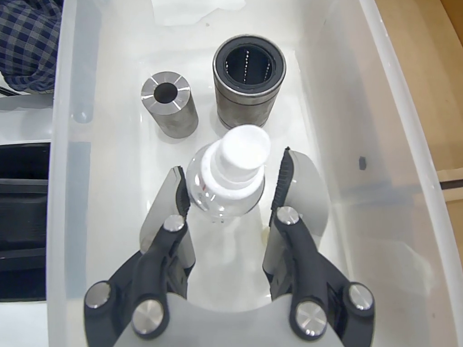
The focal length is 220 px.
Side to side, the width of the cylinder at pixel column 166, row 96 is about 3.5 centimeters.
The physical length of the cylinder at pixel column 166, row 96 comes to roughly 5.7 centimeters.
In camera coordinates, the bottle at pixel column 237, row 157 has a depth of 8.3 centimeters.
